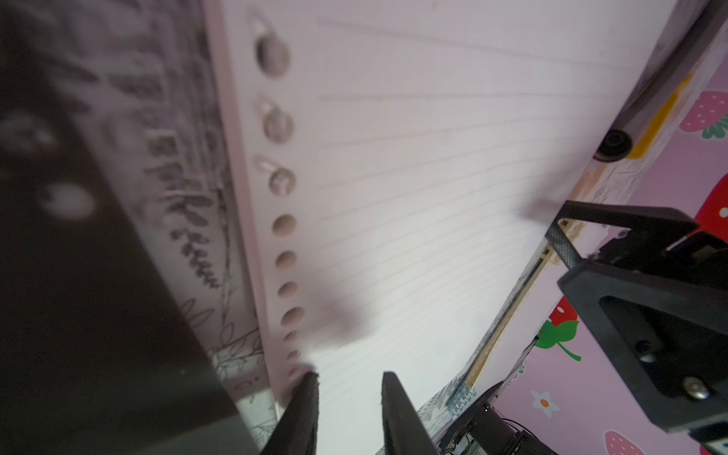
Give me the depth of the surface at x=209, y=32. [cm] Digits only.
3.8
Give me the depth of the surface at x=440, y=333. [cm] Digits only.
14.5
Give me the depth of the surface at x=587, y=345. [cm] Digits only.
56.5
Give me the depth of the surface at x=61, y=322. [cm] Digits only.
4.3
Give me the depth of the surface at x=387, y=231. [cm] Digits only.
7.3
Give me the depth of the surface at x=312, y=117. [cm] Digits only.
4.7
